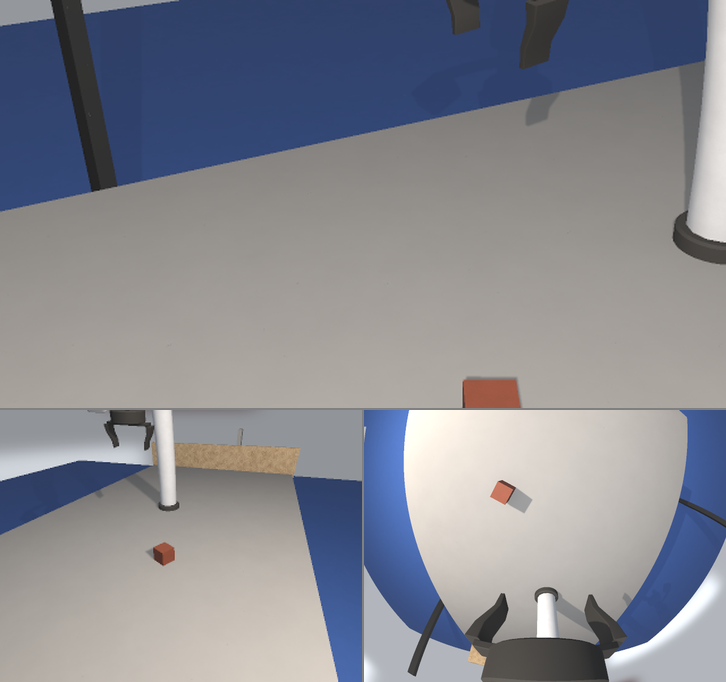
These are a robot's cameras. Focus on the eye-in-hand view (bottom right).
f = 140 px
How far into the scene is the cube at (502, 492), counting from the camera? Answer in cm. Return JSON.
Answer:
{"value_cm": 29.9}
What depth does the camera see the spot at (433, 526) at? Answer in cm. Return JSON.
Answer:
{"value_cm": 37.0}
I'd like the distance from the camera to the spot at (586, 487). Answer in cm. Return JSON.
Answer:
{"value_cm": 33.7}
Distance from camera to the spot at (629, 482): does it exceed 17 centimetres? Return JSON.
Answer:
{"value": true}
